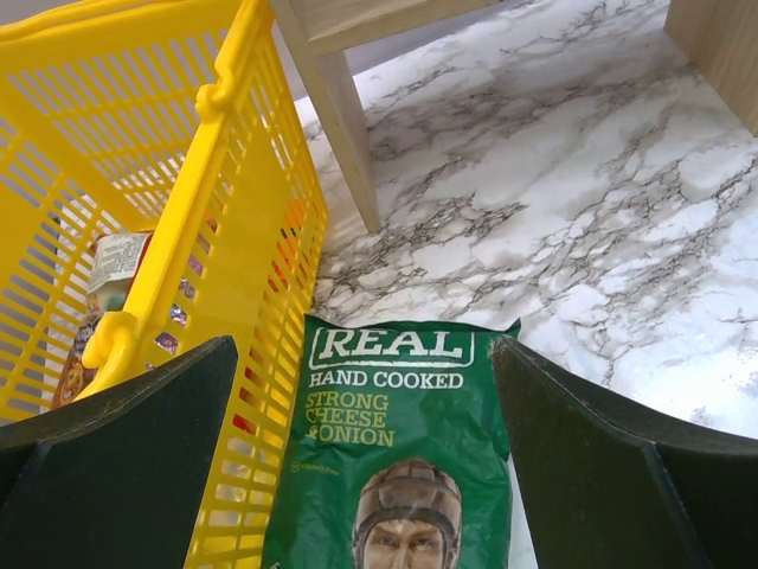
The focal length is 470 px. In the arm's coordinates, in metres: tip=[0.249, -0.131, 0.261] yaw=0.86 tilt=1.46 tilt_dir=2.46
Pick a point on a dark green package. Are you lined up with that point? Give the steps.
Dark green package: pixel (396, 480)
Where the gripper would land, going straight down: (442, 476)
Gap right in the image ≈ -0.031 m
Gap up in the image ≈ -0.001 m
Image right, in the arm's axes = (cos(yaw), sin(yaw)) = (cos(0.86), sin(0.86)) = (0.652, 0.758)
Image up, in the arm's axes = (-sin(yaw), cos(yaw)) = (-0.758, 0.652)
Move = gap right × image right + gap up × image up = -0.031 × (0.652, 0.758) + (-0.001) × (-0.758, 0.652) = (-0.019, -0.024) m
Target = tip + move = (0.249, -0.131) + (-0.019, -0.024) = (0.230, -0.155) m
Length of the move = √((-0.019)² + (-0.024)²) = 0.031 m
Lined up (within 0.02 m)? 0.031 ≥ 0.02, so no
